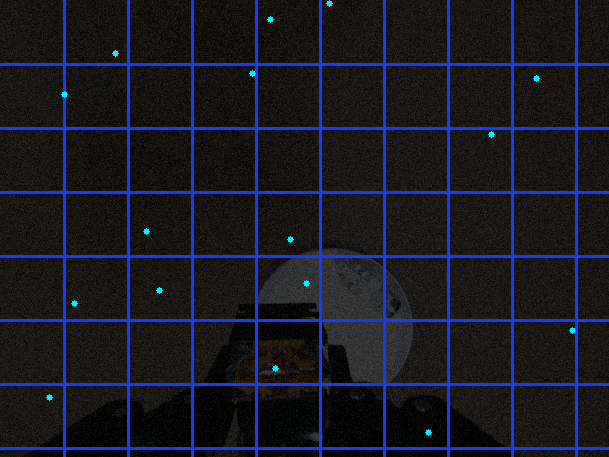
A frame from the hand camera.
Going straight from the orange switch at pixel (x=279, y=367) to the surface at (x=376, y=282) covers 28 centimetres.
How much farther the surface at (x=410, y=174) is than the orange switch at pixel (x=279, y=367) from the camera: 29 centimetres.
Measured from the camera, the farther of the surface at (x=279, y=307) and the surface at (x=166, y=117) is the surface at (x=166, y=117).
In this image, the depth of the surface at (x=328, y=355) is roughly 15 centimetres.
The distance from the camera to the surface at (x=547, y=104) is 41 centimetres.
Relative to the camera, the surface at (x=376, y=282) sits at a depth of 40 centimetres.
